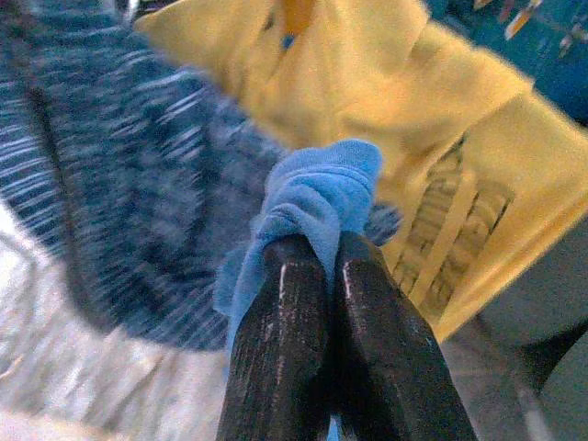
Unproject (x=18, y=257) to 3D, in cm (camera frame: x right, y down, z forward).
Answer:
(-69.8, 9.4, 92.4)

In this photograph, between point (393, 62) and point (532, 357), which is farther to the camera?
point (532, 357)

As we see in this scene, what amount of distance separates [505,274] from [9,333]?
960 millimetres

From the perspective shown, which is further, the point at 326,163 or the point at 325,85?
the point at 325,85

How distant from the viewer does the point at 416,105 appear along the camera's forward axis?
0.231 meters

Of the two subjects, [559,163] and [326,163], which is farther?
[559,163]

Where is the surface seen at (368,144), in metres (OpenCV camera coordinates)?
(0.021, -0.022, 0.110)

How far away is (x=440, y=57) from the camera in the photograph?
0.697 ft

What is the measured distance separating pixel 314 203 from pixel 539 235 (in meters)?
0.233

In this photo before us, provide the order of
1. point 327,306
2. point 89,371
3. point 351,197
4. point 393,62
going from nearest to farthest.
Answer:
1. point 327,306
2. point 351,197
3. point 393,62
4. point 89,371

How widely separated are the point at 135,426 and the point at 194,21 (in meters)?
0.730

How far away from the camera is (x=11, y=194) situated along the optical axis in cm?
23.0

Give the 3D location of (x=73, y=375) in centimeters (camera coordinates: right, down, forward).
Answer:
(-45.5, 31.5, 74.8)

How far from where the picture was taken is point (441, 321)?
0.336 m

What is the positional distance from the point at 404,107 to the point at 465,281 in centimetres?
15.9

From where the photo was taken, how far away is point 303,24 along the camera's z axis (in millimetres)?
226

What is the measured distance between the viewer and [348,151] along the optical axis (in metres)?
0.108

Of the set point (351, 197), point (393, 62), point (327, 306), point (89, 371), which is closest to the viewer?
point (327, 306)

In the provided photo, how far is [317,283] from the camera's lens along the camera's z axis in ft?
0.221

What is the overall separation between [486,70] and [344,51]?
0.264 ft

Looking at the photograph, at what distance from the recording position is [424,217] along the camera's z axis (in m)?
0.298

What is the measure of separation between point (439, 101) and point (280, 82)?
10.0 cm

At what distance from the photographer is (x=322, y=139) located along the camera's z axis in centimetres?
25.2
